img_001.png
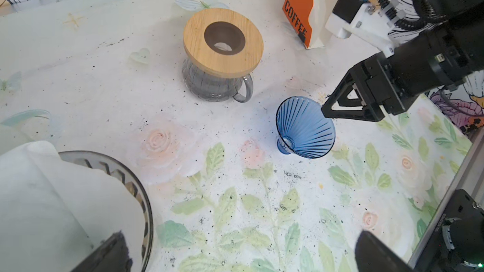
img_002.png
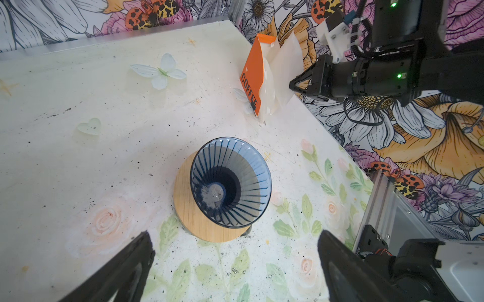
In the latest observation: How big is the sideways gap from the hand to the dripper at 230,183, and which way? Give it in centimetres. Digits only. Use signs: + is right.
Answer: -0.6
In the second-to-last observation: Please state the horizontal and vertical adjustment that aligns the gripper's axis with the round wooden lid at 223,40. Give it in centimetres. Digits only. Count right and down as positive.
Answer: -2.7, -2.0
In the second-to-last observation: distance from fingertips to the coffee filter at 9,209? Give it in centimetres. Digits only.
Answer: 15.9
